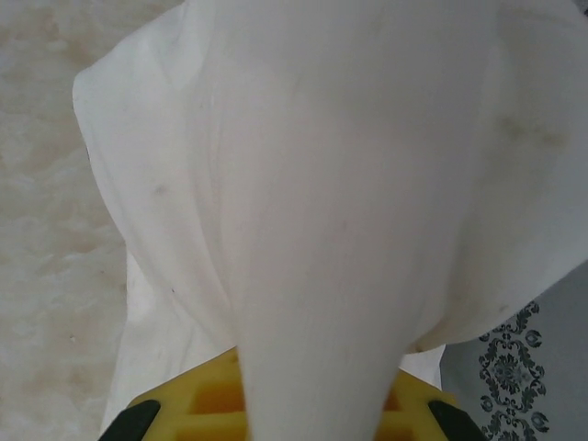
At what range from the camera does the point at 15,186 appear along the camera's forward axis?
1.059 feet

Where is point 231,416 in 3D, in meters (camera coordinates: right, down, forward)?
(-0.010, 0.032, 0.060)

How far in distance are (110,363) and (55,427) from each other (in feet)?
0.196

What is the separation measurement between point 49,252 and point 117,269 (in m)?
0.060

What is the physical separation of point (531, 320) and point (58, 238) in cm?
40.0

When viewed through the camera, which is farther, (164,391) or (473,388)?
(473,388)

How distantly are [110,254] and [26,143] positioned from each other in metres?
0.132

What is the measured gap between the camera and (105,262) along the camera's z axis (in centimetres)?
32.4

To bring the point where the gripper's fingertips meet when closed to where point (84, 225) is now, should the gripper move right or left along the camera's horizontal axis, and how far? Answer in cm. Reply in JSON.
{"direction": "left", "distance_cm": 19.1}

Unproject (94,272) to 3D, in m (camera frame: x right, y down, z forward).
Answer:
(-0.178, 0.043, 0.320)

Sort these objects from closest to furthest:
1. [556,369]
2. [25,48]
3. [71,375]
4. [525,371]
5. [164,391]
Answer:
1. [164,391]
2. [556,369]
3. [525,371]
4. [71,375]
5. [25,48]

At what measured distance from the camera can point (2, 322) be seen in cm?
29.7

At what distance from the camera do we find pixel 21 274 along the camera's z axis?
0.308 metres

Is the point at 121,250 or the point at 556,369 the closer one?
the point at 556,369

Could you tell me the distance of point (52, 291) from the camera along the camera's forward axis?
12.18 inches

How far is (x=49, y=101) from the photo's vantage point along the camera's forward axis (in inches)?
13.64

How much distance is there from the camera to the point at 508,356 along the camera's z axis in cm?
29.0

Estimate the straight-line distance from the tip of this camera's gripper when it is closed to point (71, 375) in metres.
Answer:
0.291

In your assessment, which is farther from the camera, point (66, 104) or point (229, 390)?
point (66, 104)

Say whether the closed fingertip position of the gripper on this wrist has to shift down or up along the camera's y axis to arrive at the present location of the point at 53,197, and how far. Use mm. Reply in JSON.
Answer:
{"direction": "up", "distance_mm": 60}

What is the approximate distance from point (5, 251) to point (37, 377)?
111 millimetres

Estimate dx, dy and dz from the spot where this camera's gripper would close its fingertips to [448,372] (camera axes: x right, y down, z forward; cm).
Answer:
(15.3, 11.1, 26.2)

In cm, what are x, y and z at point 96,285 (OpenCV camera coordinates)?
(-17.5, 5.4, 31.8)

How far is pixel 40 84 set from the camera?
0.348 metres

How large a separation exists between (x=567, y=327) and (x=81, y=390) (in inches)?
14.75

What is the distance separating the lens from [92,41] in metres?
0.369

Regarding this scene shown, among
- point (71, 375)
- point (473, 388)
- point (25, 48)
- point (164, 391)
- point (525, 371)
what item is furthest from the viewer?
point (25, 48)
